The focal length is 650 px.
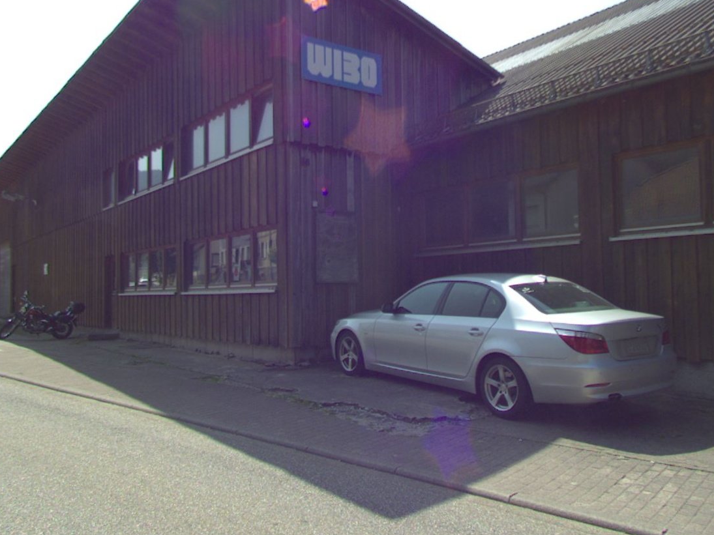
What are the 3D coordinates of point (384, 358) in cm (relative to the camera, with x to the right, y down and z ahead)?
(36, 115, 857)

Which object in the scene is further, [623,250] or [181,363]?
[181,363]

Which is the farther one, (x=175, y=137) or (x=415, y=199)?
(x=175, y=137)

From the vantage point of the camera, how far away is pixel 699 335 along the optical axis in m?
7.78

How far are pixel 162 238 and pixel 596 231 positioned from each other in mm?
9714

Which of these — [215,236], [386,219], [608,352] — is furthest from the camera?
[215,236]

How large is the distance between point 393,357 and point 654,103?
4.51 m

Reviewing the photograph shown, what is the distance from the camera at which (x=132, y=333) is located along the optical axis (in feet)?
54.8

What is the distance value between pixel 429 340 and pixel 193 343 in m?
7.17

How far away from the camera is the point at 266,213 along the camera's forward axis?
10863 mm

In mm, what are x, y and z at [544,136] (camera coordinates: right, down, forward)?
(2729, -1862, 9551)

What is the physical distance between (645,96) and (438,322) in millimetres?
3915

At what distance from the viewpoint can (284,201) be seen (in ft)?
34.1

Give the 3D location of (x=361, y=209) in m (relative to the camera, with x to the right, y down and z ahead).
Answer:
(0.07, -0.97, 11.15)

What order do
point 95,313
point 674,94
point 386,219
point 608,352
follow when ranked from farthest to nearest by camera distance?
1. point 95,313
2. point 386,219
3. point 674,94
4. point 608,352

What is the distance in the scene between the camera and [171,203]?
560 inches

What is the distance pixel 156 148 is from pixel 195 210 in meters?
3.11

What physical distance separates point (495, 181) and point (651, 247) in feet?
9.13

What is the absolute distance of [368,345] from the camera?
882 cm

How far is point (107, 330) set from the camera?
18.4m

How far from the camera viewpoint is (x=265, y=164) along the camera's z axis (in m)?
10.9

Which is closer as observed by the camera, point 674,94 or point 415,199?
point 674,94

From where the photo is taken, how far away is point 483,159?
10.4 metres
